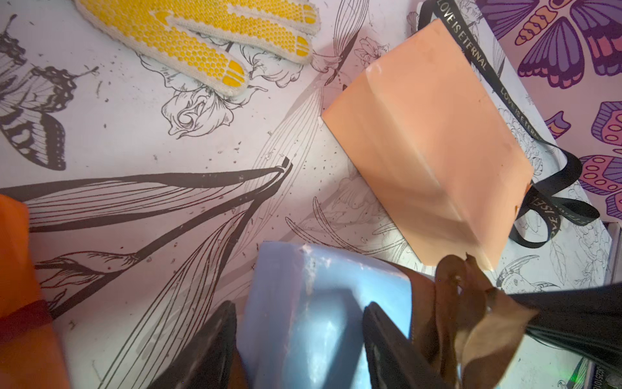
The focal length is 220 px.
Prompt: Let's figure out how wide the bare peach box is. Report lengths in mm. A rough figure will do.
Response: 166

